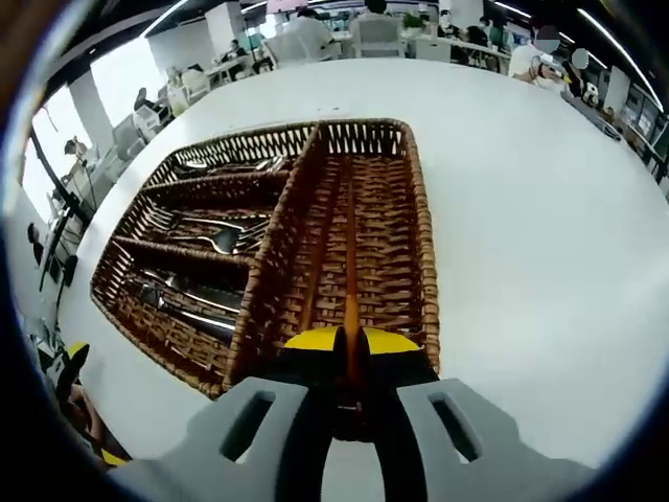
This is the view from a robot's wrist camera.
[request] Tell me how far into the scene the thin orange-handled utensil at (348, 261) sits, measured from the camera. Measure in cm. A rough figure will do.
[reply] 16 cm
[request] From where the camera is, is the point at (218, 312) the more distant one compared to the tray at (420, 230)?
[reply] Yes
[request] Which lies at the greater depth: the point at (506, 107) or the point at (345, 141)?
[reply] The point at (506, 107)
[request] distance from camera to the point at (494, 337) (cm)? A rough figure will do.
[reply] 12 cm
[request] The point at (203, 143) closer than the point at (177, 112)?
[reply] Yes
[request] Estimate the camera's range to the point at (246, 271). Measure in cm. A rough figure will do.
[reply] 13 cm
